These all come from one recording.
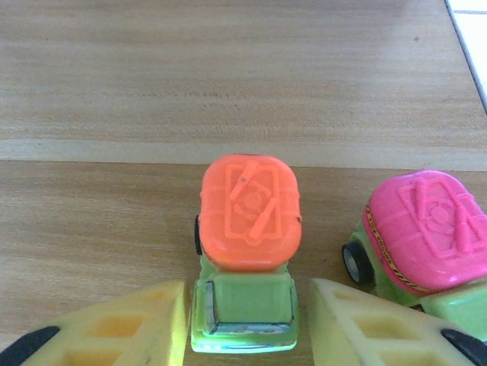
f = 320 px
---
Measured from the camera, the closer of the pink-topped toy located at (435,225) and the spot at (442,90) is the pink-topped toy located at (435,225).
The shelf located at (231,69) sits 14.2 cm from the camera.
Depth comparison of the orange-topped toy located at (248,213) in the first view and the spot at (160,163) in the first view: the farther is the spot at (160,163) in the first view.
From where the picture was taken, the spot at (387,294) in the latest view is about 8.8 cm away.
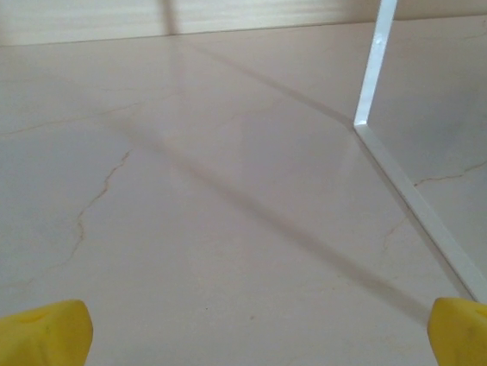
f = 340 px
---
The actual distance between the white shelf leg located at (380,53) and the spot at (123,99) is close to 22.1 cm.
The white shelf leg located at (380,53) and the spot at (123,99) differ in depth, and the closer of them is the white shelf leg located at (380,53).
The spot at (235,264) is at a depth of 18.9 cm.
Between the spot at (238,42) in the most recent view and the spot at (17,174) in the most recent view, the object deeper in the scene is the spot at (238,42) in the most recent view.
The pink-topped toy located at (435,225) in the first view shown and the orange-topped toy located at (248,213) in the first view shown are 4.5 cm apart.
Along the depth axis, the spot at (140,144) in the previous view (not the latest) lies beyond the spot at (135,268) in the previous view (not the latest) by 2.1 cm.
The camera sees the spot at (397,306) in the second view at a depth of 16.9 cm.
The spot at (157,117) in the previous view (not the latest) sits 13.2 cm from the camera.
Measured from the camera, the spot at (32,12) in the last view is 38.2 cm away.
